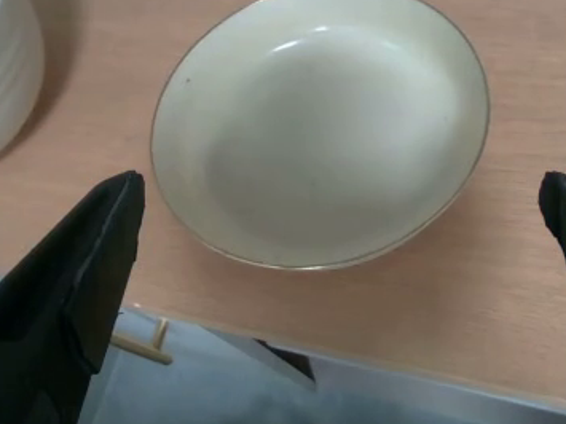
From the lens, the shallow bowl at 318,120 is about 25.2 cm away.
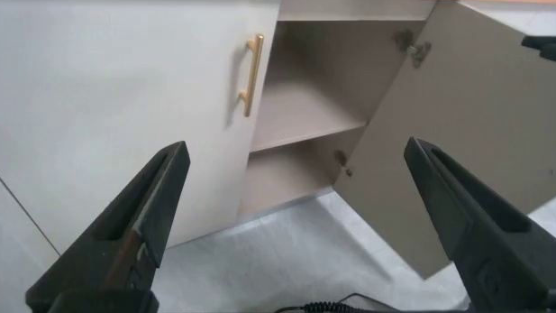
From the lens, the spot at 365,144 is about 84.4 cm away.
